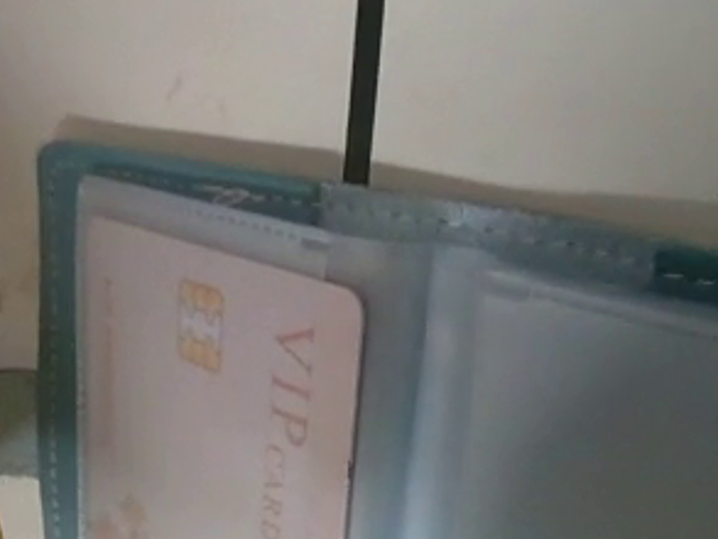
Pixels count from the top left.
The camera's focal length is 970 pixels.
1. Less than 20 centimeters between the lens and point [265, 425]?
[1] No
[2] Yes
2
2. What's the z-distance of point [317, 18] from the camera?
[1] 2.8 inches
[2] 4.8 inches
2
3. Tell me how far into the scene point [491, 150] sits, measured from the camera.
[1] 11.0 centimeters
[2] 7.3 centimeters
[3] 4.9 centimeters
1
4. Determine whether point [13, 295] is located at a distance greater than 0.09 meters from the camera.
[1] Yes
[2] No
1
